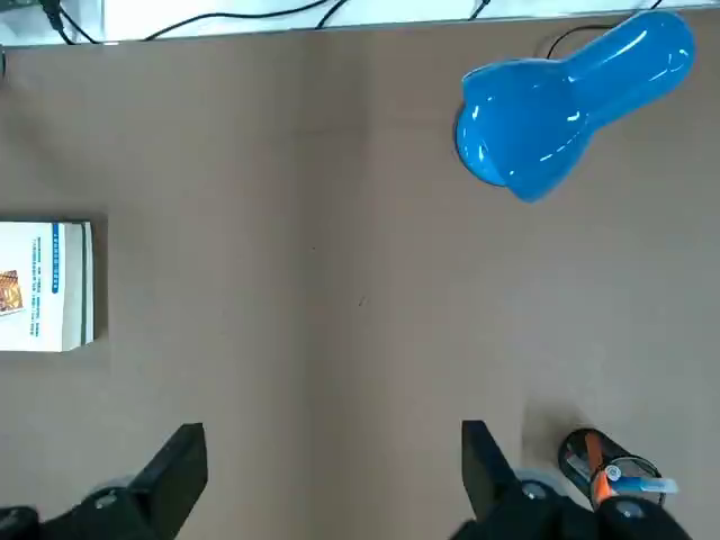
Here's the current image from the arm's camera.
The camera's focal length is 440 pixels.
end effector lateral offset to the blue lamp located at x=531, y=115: Right 12.1 cm.
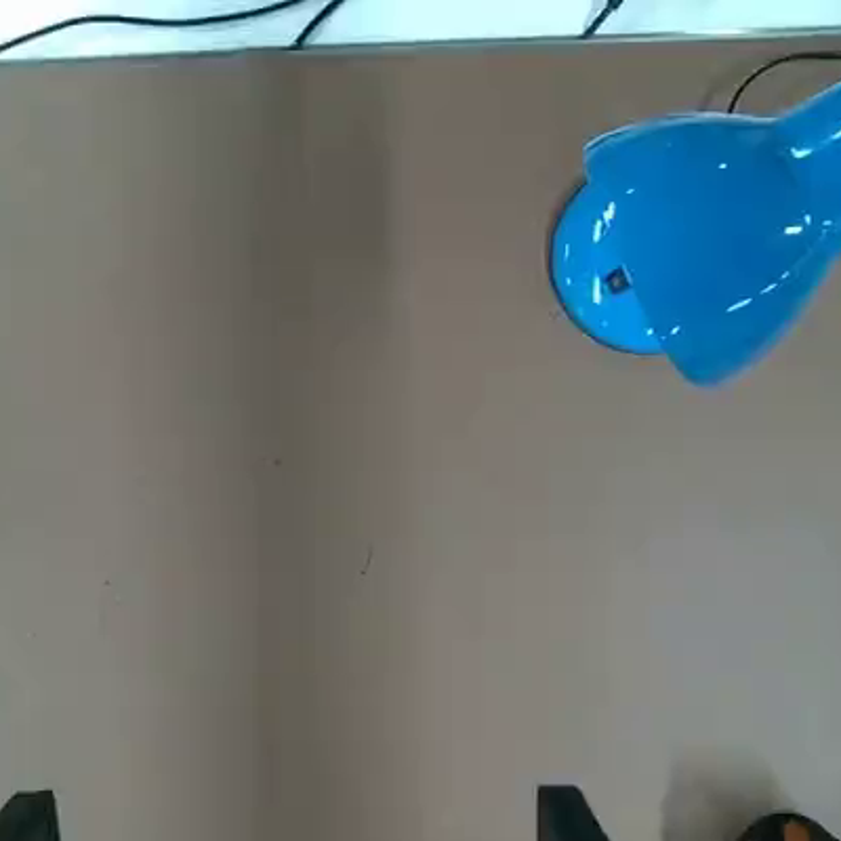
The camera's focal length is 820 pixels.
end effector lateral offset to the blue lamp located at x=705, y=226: Right 13.2 cm.
